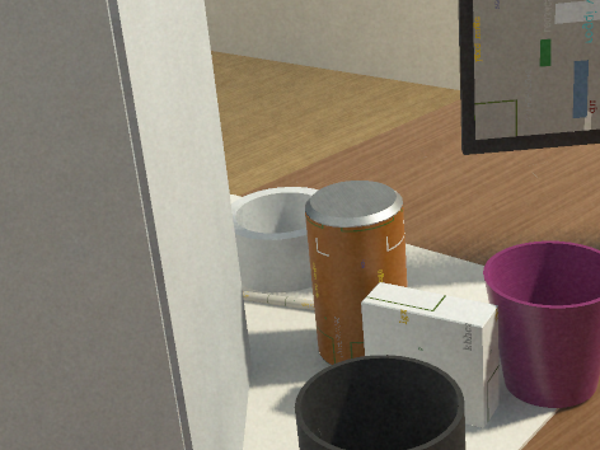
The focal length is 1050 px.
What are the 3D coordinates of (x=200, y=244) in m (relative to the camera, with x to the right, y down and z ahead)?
(-0.053, 0.010, 0.555)

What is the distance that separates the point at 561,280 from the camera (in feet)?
2.34

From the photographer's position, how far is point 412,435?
59.4 cm

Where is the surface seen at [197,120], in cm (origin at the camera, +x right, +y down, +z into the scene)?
(-5.7, -5.8, 57.8)

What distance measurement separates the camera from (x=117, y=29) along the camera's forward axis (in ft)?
1.30

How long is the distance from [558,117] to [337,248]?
198mm

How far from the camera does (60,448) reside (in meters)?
0.48

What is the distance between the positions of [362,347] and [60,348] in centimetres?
30.2

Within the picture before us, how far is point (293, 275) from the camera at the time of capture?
839 mm

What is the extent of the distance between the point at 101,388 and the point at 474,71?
39.2 cm

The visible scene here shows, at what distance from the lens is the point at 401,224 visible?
2.299ft

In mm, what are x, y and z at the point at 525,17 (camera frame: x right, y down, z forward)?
(155, -143, 727)

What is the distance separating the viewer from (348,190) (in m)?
0.72

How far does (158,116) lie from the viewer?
0.46 m

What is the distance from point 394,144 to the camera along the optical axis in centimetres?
110.5
